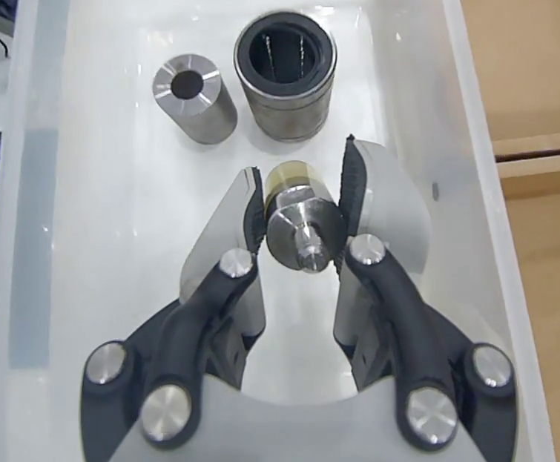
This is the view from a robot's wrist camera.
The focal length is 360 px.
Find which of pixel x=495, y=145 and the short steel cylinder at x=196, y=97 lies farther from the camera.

The short steel cylinder at x=196, y=97.

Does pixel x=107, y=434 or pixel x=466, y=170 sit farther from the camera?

Pixel x=466, y=170 is the more distant one.

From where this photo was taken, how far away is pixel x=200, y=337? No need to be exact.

It's 78 mm away.

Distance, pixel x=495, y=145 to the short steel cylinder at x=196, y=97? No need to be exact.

Somewhere around 156 mm.

